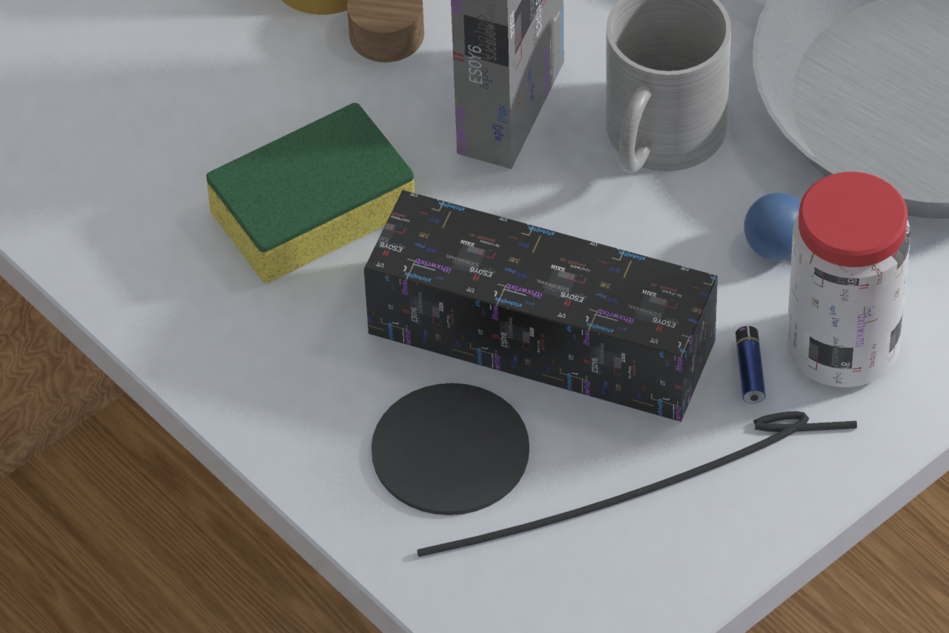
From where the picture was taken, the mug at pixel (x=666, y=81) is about two hundred fifty-seven centimetres away.
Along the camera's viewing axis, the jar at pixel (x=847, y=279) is two hundred forty-four centimetres out.
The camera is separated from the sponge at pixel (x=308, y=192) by two hundred fifty-nine centimetres.
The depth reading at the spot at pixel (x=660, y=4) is two hundred sixty-three centimetres.
